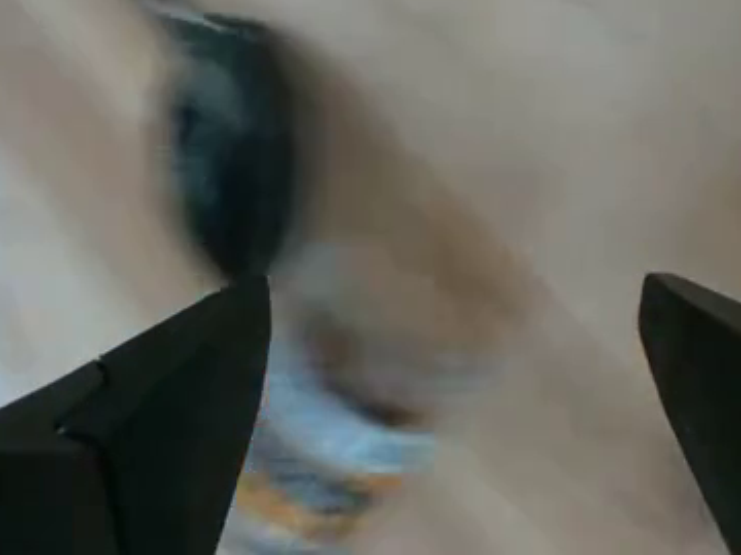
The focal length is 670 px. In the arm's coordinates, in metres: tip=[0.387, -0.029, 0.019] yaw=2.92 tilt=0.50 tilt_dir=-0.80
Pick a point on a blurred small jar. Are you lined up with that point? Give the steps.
Blurred small jar: pixel (340, 412)
Where the gripper would land: (513, 275)
Gap right in the image ≈ -0.039 m
Gap up in the image ≈ -0.034 m
Image right, in the arm's axes = (cos(yaw), sin(yaw)) = (cos(2.92), sin(2.92)) = (-0.976, 0.220)
Image up, in the arm's axes = (-sin(yaw), cos(yaw)) = (-0.220, -0.976)
Move = gap right * image right + gap up * image up = -0.039 * (-0.976, 0.220) + (-0.034) * (-0.220, -0.976) = (0.046, 0.025) m
New position = tip + move = (0.387, -0.029) + (0.046, 0.025) = (0.433, -0.004) m
Length of the move = sqrt(0.046^2 + 0.025^2) = 0.052 m
Lined up (within 0.02 m)? 0.052 >= 0.02, so no
